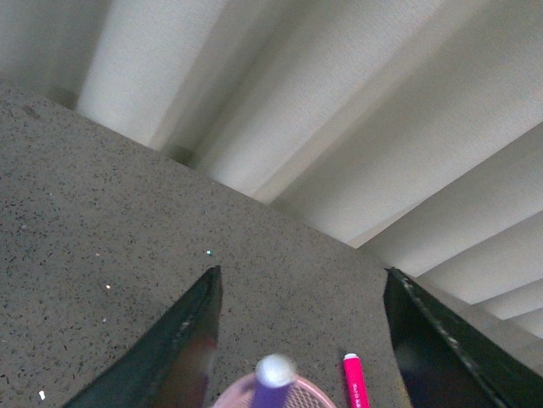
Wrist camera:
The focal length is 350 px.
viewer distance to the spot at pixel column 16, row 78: 314 mm
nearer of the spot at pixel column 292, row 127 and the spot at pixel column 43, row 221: the spot at pixel column 43, row 221
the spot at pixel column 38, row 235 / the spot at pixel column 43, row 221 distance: 12 mm
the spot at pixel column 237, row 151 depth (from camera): 376 mm
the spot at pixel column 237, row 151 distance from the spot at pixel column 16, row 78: 214 mm
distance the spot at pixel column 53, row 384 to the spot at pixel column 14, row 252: 86 mm
